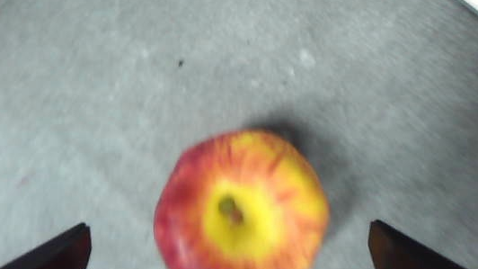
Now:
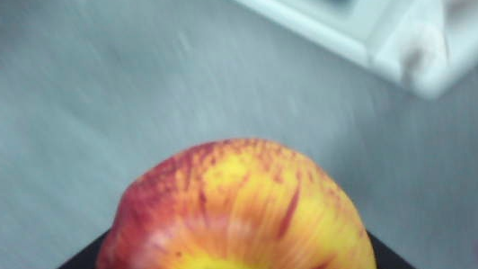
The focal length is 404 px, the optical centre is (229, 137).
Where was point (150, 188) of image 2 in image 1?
moved
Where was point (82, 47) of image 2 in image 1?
[121, 34]
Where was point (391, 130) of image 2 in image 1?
out of view
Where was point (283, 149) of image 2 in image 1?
moved
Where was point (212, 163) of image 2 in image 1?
moved
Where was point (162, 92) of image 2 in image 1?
hidden
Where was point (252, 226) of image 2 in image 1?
moved
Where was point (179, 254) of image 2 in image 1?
moved
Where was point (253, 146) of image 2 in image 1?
moved
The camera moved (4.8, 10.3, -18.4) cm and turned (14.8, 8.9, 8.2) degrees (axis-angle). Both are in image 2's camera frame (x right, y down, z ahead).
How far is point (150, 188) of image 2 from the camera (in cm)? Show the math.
In image 1: it moved, so can't triangulate
Estimated depth ≈ 8.4 cm
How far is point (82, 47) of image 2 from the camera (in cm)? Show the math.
In image 1: (121, 34)
Lens distortion: small
Without the rotation = (121, 34) rotated by (-14.8, -8.9, -8.2) degrees = (47, 159)
Disparity in y = 159 − 47 = 112 px
Pixels from centre = 159 − 137 = 22 px
Depth = (focal length × move down − pixels from centre × move ahead) / disparity = (404 × 10.3 − 22 × (-18.4)) / 112 = (4161.2 − (-404.8)) / 112 = 4566 / 112 = 40.8 cm
